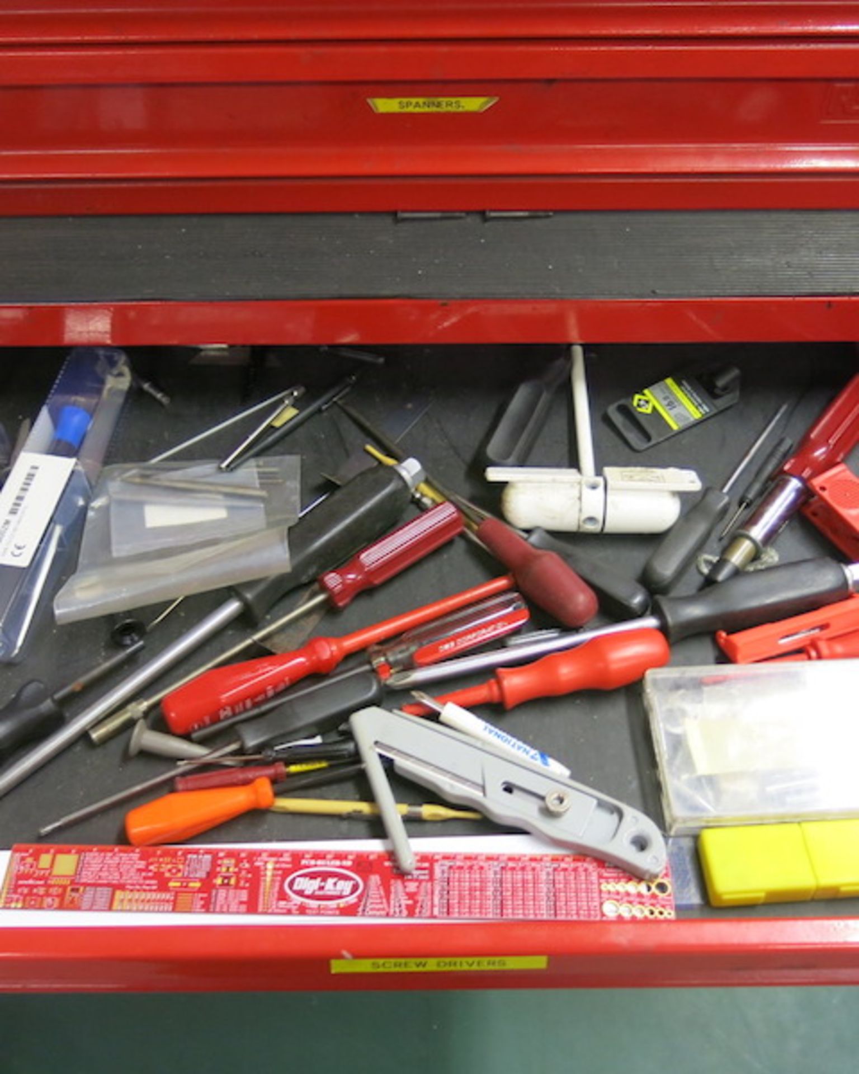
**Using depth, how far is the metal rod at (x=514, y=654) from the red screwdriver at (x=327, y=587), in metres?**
0.096 m

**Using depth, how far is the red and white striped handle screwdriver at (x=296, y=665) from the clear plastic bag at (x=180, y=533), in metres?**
0.100 m

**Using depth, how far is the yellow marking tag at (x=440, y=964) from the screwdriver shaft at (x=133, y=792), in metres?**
0.158 m

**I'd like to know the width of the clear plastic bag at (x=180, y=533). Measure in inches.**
2.6 in

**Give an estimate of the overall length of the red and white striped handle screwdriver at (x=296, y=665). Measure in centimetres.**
17.2 cm

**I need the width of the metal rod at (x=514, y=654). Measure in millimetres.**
8 mm

